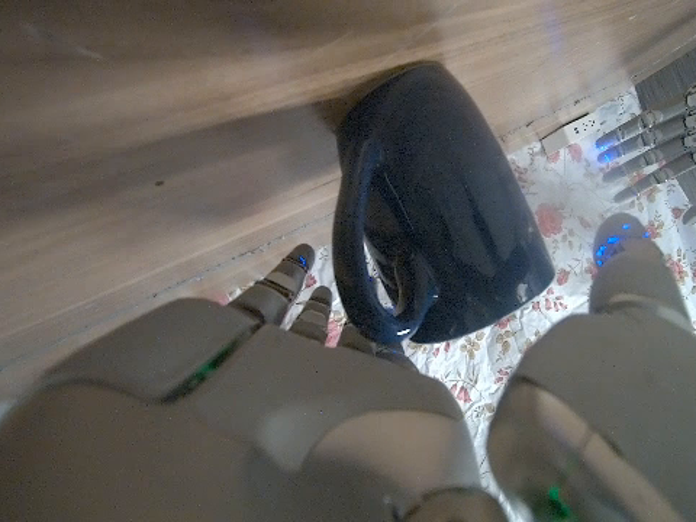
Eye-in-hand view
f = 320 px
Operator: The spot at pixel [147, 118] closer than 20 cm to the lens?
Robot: yes
